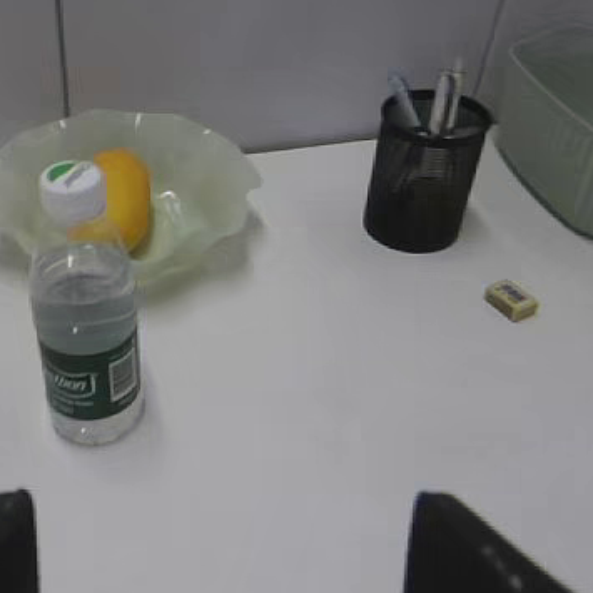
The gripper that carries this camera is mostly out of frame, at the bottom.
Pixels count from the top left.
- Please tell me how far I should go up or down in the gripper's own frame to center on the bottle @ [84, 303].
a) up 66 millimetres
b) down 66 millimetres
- b)
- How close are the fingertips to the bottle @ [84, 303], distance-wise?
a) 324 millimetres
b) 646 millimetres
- a)
